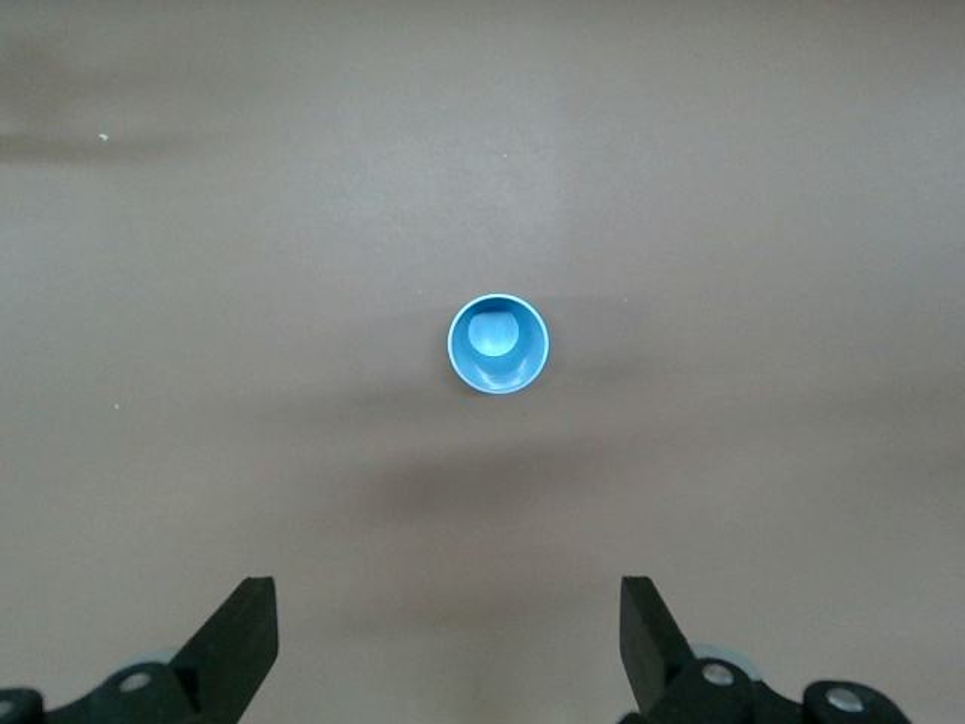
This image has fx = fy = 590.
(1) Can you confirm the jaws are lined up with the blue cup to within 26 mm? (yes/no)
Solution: no
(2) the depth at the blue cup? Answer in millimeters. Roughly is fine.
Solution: roughly 554 mm
